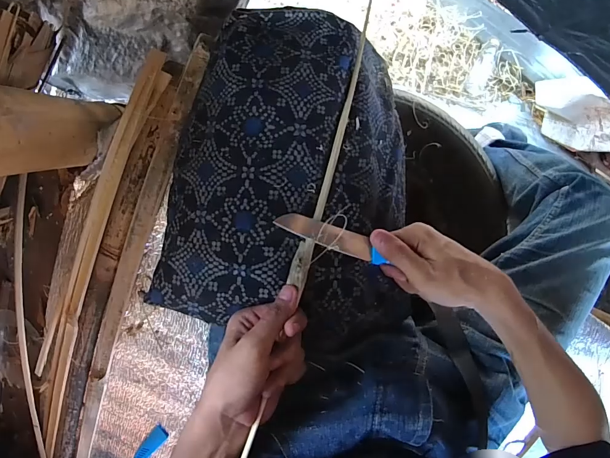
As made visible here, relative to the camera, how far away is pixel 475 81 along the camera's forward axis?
3.134ft

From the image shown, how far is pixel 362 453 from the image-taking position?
30.3 cm

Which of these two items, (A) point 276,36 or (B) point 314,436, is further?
(A) point 276,36

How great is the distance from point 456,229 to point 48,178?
715mm

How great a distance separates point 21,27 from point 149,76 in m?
0.16

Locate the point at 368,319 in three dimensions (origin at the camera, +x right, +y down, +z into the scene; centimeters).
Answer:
(5.8, 8.3, 33.6)

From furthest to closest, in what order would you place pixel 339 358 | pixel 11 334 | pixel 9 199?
pixel 11 334, pixel 9 199, pixel 339 358

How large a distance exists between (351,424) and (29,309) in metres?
0.51

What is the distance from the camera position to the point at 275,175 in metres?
0.32

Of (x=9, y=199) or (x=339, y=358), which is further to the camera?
(x=9, y=199)

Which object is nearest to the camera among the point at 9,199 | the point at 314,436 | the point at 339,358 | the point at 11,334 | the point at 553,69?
the point at 314,436

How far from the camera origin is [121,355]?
47.7cm

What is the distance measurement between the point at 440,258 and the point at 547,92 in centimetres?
101.0

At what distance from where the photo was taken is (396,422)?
27.0cm

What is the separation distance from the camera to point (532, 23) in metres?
0.49

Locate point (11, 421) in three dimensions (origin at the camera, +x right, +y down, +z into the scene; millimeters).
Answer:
(-564, 398, 506)

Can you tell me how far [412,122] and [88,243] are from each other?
0.56m

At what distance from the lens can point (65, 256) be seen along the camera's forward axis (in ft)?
1.50

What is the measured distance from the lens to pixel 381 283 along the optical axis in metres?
0.35

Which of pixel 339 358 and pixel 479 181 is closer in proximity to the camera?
pixel 339 358

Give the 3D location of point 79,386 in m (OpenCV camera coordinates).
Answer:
(-0.340, 0.251, 0.472)

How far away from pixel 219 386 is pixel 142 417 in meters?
0.35

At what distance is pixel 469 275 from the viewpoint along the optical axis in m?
0.30
